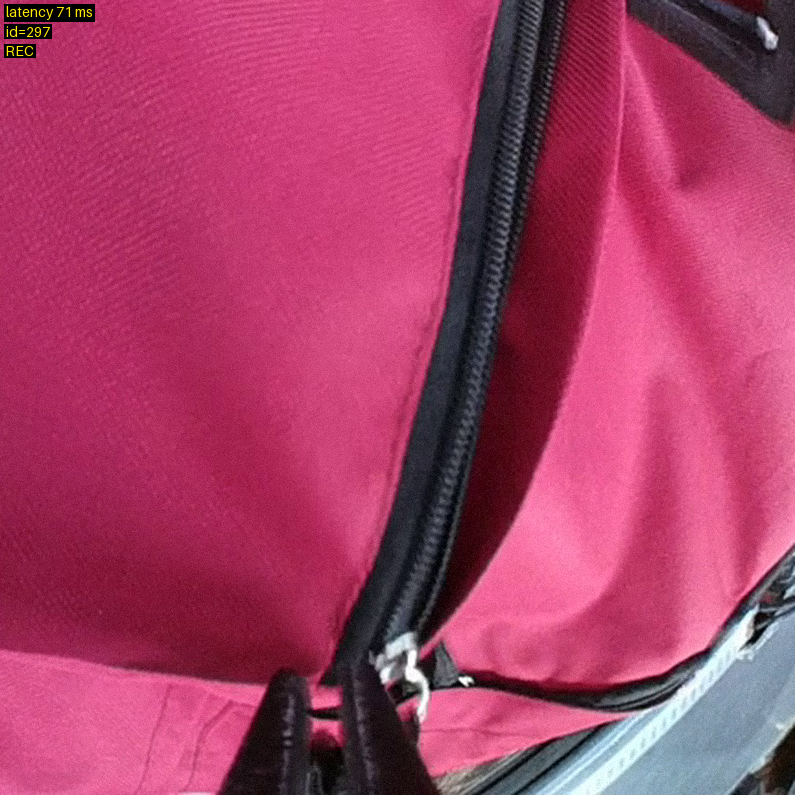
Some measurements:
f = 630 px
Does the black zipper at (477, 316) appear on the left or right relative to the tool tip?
right

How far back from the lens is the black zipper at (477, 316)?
124 mm

